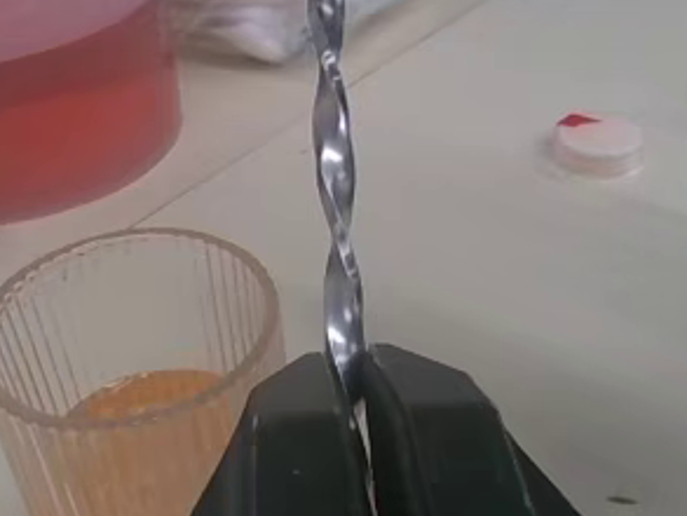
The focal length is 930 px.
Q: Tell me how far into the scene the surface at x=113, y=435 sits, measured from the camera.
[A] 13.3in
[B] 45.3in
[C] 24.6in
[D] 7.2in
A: D
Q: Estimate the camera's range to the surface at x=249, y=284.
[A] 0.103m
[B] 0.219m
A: B
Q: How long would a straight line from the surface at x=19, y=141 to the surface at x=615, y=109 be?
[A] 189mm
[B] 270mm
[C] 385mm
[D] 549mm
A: B
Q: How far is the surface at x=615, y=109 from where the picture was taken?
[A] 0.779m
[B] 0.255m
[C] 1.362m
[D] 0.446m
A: D
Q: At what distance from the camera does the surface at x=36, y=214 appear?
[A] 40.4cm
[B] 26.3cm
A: A
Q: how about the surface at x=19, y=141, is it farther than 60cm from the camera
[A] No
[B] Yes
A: A
